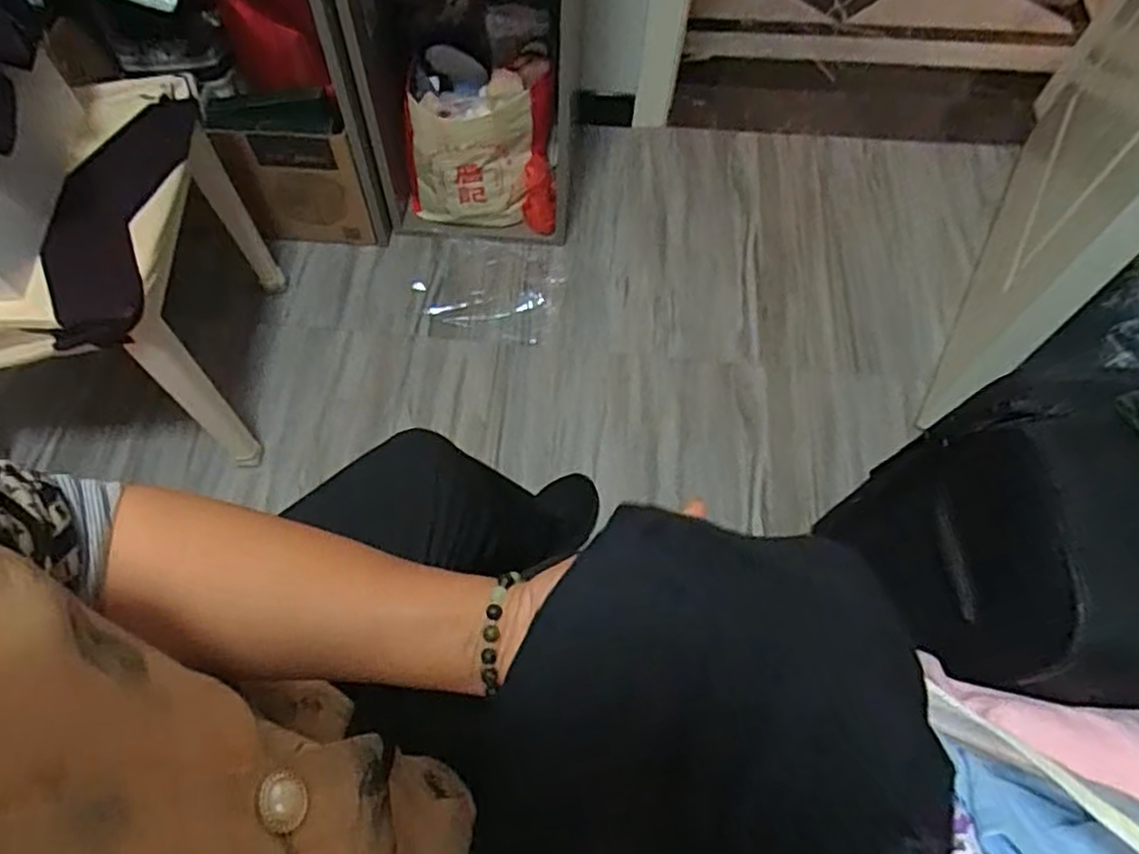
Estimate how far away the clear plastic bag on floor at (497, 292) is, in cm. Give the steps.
Opposite edges: (410, 285), (562, 298)
Actual size ≈ 28.8 cm
Size in the image = √((562 − 410)² + (298 − 285)²) = 153 px
Focal length ≈ 710 px
Distance from the camera = focal length × actual size / size in the image = 710 × 28.8 / 153 = 133.6 cm
